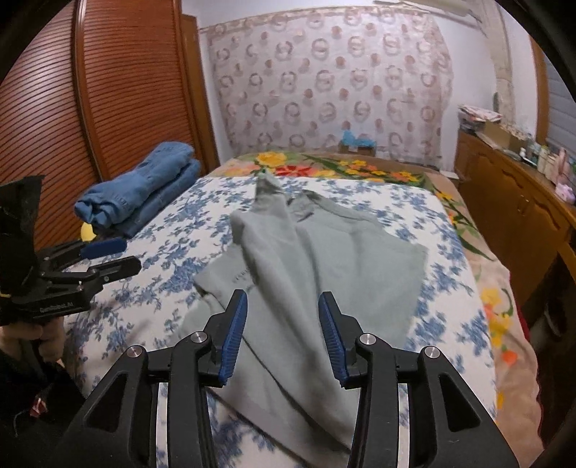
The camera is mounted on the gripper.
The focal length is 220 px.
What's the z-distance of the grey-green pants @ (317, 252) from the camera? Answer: 264 millimeters
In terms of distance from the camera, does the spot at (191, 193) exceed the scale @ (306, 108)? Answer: Scale not found
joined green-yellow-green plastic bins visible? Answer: No
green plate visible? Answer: No
